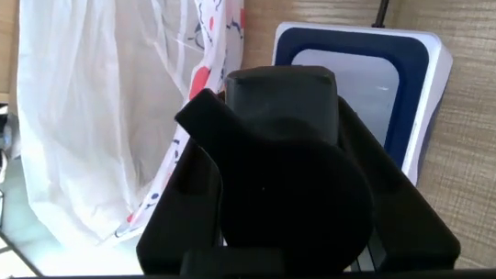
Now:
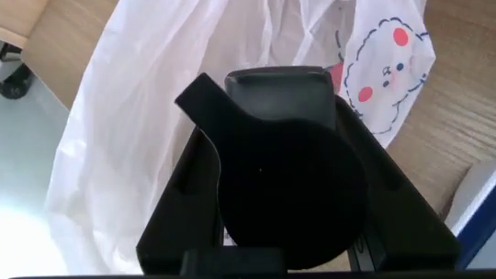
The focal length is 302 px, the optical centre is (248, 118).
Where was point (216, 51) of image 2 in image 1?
[125, 39]
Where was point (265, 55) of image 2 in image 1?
[160, 26]
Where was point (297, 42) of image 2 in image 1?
[178, 5]
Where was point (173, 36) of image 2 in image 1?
[78, 40]
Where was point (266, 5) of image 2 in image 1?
out of view
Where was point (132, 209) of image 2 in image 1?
[105, 185]
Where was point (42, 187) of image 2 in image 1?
hidden
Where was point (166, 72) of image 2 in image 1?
[88, 70]
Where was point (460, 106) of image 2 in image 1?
[298, 1]
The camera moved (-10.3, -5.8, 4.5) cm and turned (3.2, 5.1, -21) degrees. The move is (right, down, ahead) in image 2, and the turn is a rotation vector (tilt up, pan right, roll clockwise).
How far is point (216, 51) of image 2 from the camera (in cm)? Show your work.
Match in image 1: (125, 39)
Lens distortion: small
With the camera's turn undone = (125, 39) rotated by (-3.2, -5.1, 21) degrees = (130, 10)
Disparity in x = 130 − 216 = -86 px
Pixels from centre = 130 − 248 = -118 px
Depth = (focal length × move right − pixels from centre × move ahead) / disparity = (302 × (-10.3) − (-118) × 4.5) / (-86) = (-3110.6 − (-531)) / (-86) = -2579.6 / (-86) = 30.0 cm
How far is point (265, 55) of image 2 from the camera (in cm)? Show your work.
Match in image 1: (160, 26)
Lens distortion: small
With the camera's turn undone = (160, 26) rotated by (-3.2, -5.1, 21) degrees = (169, 11)
Disparity in x = 169 − 265 = -96 px
Pixels from centre = 169 − 248 = -79 px
Depth = (focal length × move right − pixels from centre × move ahead) / disparity = (302 × (-10.3) − (-79) × 4.5) / (-96) = (-3110.6 − (-355.5)) / (-96) = -2755.1 / (-96) = 28.7 cm
